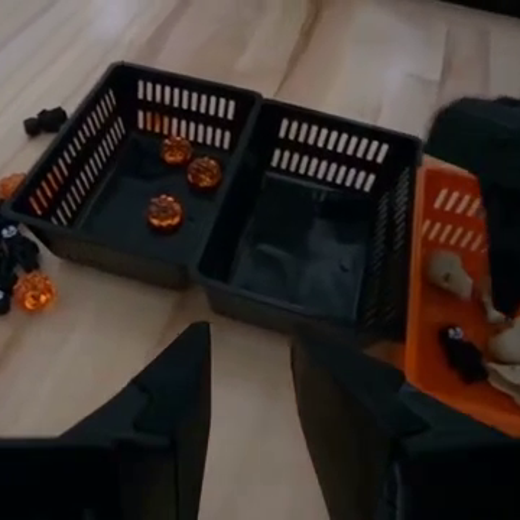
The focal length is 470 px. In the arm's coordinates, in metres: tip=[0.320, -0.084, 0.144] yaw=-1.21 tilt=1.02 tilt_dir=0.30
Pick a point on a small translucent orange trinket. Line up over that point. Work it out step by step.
Small translucent orange trinket: at (35, 291)
Where the gripper would land: (208, 494)
Offset right in the picture ≈ -0.106 m
Offset up in the picture ≈ 0.107 m
Picture right, in the arm's axes = (cos(yaw), sin(yaw)) = (cos(-1.21), sin(-1.21)) = (0.353, -0.936)
Picture up, in the arm's axes = (-sin(yaw), cos(yaw)) = (0.936, 0.353)
Move = offset right * picture right + offset up * picture up = -0.106 * (0.353, -0.936) + 0.107 * (0.936, 0.353) = (0.063, 0.137) m
Goal = tip + move = (0.320, -0.084) + (0.063, 0.137) = (0.383, 0.053) m
Distance to move = sqrt(0.063^2 + 0.137^2) = 0.151 m
Lined up already (within 0.02 m)? 0.151 >= 0.02, so no
